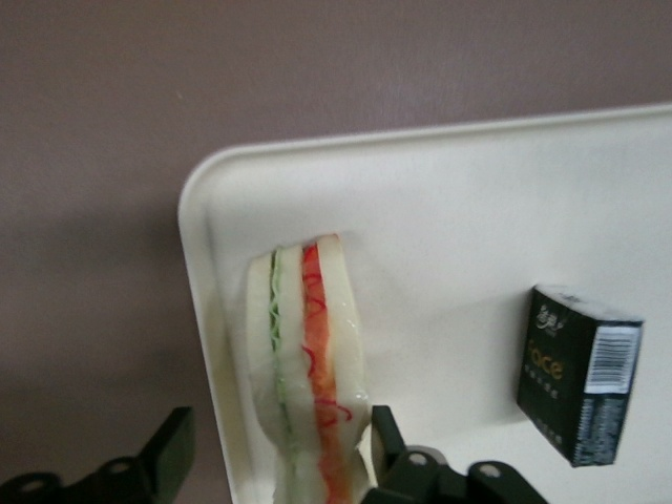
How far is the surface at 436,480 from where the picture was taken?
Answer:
The surface at 436,480 sits about 10.2cm away.
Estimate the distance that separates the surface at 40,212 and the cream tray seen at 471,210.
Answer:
About 21.8cm apart.
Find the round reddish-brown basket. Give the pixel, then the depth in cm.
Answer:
I can't see the round reddish-brown basket here.
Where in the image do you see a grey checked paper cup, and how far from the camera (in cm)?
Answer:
I'd need a view that shows the grey checked paper cup, and this one doesn't.
